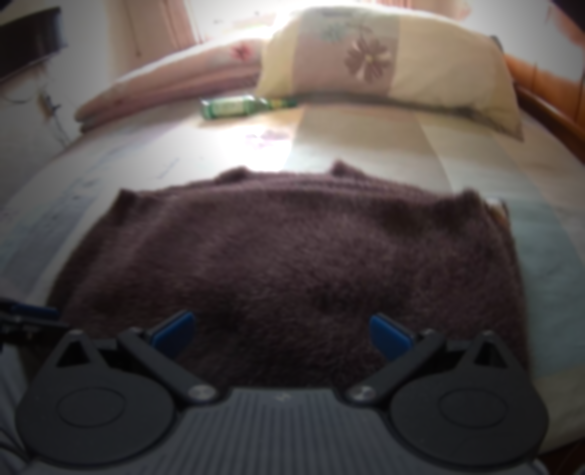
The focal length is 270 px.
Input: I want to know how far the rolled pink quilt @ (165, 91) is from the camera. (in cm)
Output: 86.2
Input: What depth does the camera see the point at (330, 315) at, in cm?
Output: 17.2
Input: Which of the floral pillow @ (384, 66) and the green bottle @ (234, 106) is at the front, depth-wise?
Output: floral pillow
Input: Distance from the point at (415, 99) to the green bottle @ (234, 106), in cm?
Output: 42.3
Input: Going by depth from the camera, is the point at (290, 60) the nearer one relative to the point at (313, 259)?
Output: No.
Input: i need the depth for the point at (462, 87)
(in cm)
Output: 42.0
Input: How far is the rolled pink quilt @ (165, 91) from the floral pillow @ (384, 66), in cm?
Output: 81.0
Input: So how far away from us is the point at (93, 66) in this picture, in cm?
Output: 157.1
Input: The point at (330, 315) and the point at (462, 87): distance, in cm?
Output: 59.0
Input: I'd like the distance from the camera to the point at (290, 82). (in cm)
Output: 57.0
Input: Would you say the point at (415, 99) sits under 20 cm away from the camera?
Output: No.
